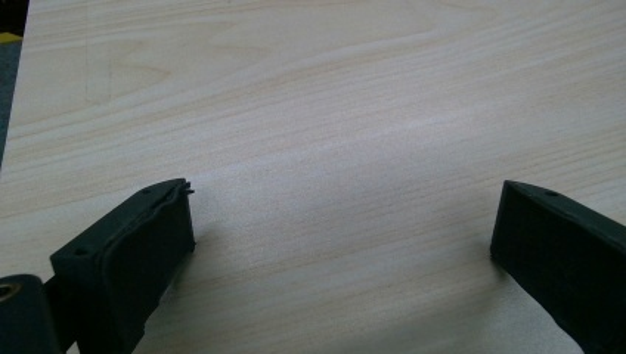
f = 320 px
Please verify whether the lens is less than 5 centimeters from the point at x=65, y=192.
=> No.
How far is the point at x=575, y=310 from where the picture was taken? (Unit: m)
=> 0.065 meters.
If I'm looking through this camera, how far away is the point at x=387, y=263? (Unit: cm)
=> 9.6 centimeters.
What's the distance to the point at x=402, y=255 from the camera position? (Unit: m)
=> 0.097 meters.
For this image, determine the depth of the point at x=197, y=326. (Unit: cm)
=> 8.8 centimeters.
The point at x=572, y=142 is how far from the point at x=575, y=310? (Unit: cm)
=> 7.6 centimeters.
